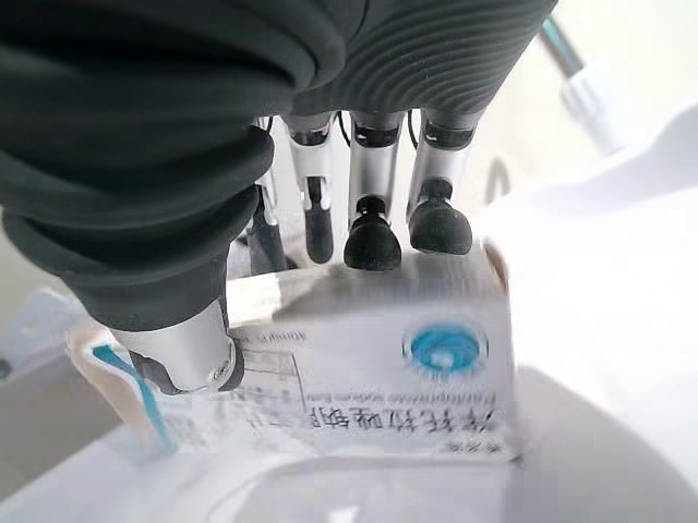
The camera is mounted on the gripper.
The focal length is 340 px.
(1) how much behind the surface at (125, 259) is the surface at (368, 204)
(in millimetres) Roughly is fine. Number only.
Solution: 84
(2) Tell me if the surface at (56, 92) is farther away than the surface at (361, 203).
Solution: No.
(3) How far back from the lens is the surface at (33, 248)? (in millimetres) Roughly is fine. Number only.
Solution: 47
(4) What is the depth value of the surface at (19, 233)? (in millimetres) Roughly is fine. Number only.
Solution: 47
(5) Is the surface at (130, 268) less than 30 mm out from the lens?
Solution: No.
